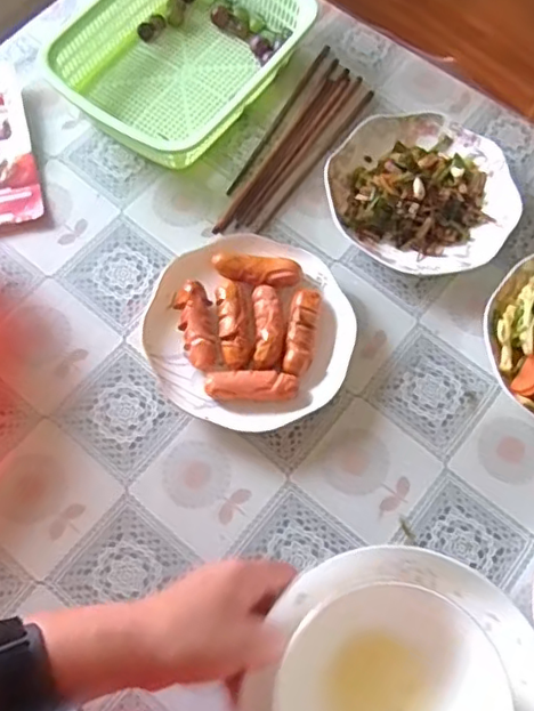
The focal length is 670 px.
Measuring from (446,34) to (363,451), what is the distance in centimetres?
58.4

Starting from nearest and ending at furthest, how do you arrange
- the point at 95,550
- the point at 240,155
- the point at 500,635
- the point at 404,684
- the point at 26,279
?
the point at 404,684, the point at 500,635, the point at 95,550, the point at 26,279, the point at 240,155

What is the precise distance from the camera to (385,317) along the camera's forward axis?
70.3cm

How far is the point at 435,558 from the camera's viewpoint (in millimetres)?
468

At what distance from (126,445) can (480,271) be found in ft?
1.340

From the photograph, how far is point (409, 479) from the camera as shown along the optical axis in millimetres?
636

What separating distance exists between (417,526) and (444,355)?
6.99 inches

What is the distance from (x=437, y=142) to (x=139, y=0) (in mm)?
395

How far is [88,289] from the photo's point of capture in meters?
0.694

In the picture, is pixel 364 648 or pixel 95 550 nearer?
pixel 364 648

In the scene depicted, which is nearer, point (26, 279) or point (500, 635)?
point (500, 635)

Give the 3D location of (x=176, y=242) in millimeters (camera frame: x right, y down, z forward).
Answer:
(-98, -122, 719)

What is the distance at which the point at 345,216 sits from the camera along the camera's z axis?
71.4 centimetres

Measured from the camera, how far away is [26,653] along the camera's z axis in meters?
0.366

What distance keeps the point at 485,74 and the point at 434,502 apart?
55.9 centimetres

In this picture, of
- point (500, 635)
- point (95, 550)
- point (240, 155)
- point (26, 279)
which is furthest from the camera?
point (240, 155)

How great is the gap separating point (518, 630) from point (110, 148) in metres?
0.627

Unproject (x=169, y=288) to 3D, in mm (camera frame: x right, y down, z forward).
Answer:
(-98, -67, 666)

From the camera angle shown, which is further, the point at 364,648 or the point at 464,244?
the point at 464,244

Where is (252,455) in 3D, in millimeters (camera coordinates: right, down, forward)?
(-14, 96, 638)

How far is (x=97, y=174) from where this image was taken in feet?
2.452

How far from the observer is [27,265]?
2.286 feet

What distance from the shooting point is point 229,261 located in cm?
67.0
